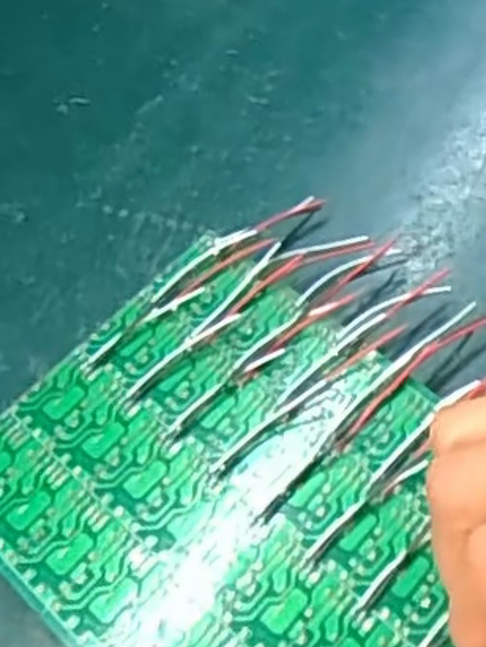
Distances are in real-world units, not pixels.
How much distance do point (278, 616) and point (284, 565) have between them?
1.3 centimetres

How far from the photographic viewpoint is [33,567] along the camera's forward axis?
27.9cm

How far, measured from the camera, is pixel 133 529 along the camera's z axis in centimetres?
28.1

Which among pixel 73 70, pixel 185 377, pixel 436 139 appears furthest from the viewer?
pixel 73 70

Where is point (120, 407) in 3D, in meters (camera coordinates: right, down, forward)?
(-0.037, 0.025, 0.300)

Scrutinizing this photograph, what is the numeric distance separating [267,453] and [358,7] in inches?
8.19

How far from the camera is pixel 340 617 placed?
261 mm

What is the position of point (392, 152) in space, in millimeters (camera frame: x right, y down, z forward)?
(56, -64, 352)

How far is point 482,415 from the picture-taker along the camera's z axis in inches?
9.45

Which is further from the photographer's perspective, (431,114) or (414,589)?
(431,114)

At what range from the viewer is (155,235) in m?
0.348

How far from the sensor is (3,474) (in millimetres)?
295

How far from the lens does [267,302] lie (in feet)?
1.021

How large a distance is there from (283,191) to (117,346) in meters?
0.087

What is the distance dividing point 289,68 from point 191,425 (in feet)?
0.537

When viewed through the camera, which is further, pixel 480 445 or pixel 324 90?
pixel 324 90

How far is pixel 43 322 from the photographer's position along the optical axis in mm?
336

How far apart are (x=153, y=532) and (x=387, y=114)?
181 millimetres

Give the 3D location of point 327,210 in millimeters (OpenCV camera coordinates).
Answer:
(30, -40, 339)

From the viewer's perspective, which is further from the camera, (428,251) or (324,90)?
(324,90)

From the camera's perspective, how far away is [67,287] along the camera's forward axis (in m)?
0.342

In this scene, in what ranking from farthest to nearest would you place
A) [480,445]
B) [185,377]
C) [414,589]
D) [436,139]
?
1. [436,139]
2. [185,377]
3. [414,589]
4. [480,445]

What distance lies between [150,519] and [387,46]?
21.4 cm
